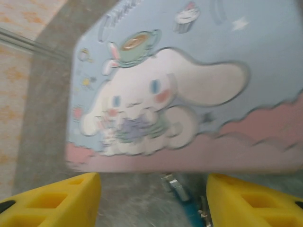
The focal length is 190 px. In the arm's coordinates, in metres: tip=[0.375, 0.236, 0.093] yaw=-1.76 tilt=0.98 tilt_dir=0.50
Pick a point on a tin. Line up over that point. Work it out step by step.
Tin: pixel (189, 85)
Going straight down, the gripper lands at: (157, 181)
Offset right in the picture ≈ 0.023 m
Offset up in the picture ≈ 0.046 m
Picture right, in the arm's axes = (cos(yaw), sin(yaw)) = (cos(-1.76), sin(-1.76)) = (-0.188, -0.982)
Picture up, in the arm's axes = (-sin(yaw), cos(yaw)) = (0.982, -0.188)
Move = offset right * picture right + offset up * picture up = 0.023 * (-0.188, -0.982) + 0.046 * (0.982, -0.188) = (0.041, -0.031) m
New position = tip + move = (0.375, 0.236) + (0.041, -0.031) = (0.416, 0.205) m
Distance to move = sqrt(0.041^2 + (-0.031)^2) = 0.051 m
Lined up before moving (within 0.02 m)? 0.051 >= 0.02, so no
